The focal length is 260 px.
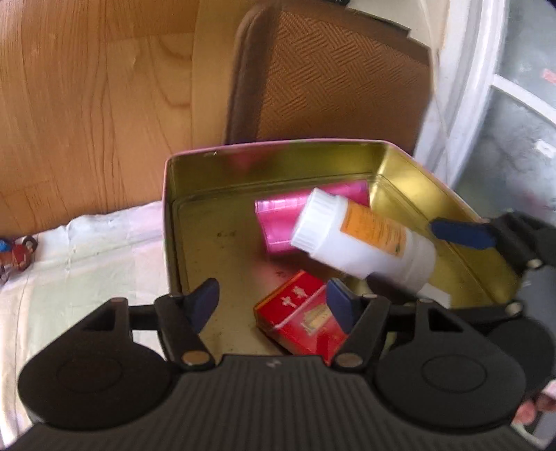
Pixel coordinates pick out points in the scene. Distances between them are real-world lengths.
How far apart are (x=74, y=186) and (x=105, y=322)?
263 millimetres

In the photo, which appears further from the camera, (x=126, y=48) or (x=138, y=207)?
(x=138, y=207)

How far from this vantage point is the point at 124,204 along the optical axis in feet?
0.958

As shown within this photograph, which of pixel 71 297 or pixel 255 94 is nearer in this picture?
pixel 71 297

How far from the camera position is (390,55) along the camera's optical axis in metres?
0.278

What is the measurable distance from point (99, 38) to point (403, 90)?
0.416 meters

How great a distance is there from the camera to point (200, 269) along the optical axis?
0.231 m

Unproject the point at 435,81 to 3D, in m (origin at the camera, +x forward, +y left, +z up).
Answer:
(0.355, -0.304, 0.265)

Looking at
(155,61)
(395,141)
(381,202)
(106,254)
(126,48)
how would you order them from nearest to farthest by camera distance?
(126,48), (155,61), (106,254), (381,202), (395,141)

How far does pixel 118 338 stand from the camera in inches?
2.41

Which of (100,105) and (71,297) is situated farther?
(100,105)

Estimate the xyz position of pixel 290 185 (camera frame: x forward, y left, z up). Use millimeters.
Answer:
(339, -23, 49)

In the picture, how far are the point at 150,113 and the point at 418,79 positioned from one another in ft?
1.322

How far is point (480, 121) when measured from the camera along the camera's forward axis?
1.053 feet

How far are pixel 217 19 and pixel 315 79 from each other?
0.135m

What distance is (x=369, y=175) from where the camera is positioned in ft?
1.238

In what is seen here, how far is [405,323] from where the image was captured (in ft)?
0.280

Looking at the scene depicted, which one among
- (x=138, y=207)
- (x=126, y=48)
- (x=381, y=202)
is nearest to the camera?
(x=126, y=48)

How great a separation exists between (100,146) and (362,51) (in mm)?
336

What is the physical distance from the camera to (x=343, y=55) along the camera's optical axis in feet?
0.846

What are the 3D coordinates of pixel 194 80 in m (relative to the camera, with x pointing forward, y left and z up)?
(0.237, 0.084, 0.153)

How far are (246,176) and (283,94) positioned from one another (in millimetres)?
109

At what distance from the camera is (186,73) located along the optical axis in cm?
22.8
